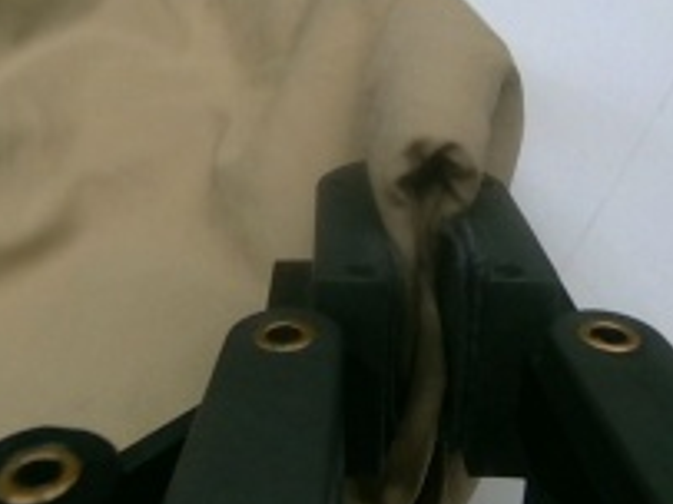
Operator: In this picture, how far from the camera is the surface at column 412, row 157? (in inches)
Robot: It's roughly 3.7 in from the lens.
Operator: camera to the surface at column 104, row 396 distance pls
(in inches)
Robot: Approximately 6.4 in.
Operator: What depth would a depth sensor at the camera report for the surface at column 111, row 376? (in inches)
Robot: Roughly 6.5 in.
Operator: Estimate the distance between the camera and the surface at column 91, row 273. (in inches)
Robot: The depth is 7.2 in.
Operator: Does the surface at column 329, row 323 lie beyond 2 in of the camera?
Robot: Yes.
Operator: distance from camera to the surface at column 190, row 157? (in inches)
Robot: It's 7.9 in away.
